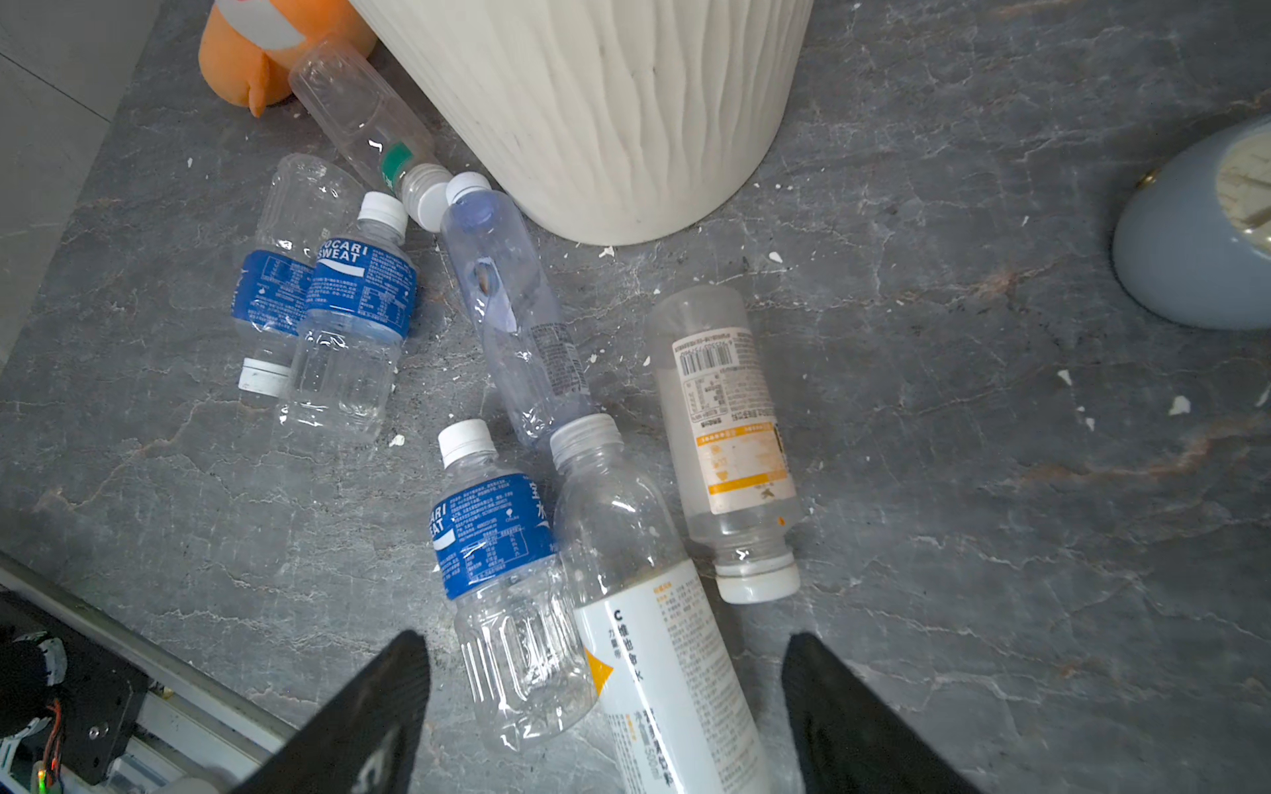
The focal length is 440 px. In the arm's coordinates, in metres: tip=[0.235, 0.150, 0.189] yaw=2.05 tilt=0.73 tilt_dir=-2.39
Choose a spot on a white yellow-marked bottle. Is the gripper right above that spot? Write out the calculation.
White yellow-marked bottle: pixel (672, 701)
Spot straight below the gripper: (663, 573)
Gap right in the picture ≈ 0.004 m
Gap up in the picture ≈ -0.047 m
Picture right, in the arm's axes = (cos(yaw), sin(yaw)) = (cos(2.05), sin(2.05)) = (-0.461, 0.887)
Picture up, in the arm's axes = (-sin(yaw), cos(yaw)) = (-0.887, -0.461)
Move = gap right · picture right + gap up · picture up = 0.004 · (-0.461, 0.887) + (-0.047) · (-0.887, -0.461) = (0.040, 0.025) m
New position = tip + move = (0.235, 0.150) + (0.040, 0.025) = (0.275, 0.175) m
Distance to move = √(0.040² + 0.025²) = 0.047 m
Lined up (within 0.02 m)? 0.047 ≥ 0.02, so no
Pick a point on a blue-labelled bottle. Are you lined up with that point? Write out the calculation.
Blue-labelled bottle: pixel (492, 530)
Spot straight below the gripper: (663, 573)
Gap right in the picture ≈ -0.088 m
Gap up in the picture ≈ 0.017 m
Picture right, in the arm's axes = (cos(yaw), sin(yaw)) = (cos(2.05), sin(2.05)) = (-0.461, 0.887)
Picture up, in the arm's axes = (-sin(yaw), cos(yaw)) = (-0.887, -0.461)
Move = gap right · picture right + gap up · picture up = -0.088 · (-0.461, 0.887) + 0.017 · (-0.887, -0.461) = (0.025, -0.086) m
New position = tip + move = (0.235, 0.150) + (0.025, -0.086) = (0.260, 0.064) m
Distance to move = √(0.025² + (-0.086)²) = 0.090 m
Lined up (within 0.02 m)? 0.090 ≥ 0.02, so no
